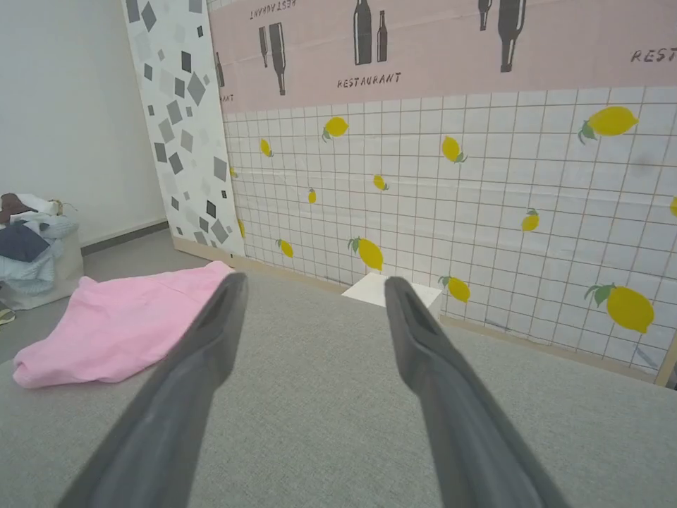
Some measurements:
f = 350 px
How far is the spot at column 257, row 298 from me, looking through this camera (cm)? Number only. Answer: 49.6
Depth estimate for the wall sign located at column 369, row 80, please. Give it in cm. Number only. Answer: 87.6
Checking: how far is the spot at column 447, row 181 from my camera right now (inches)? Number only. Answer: 33.9
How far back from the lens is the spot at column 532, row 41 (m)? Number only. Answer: 0.686
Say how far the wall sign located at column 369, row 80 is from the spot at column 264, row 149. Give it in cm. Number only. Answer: 42.9
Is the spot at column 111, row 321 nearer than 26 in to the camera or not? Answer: yes
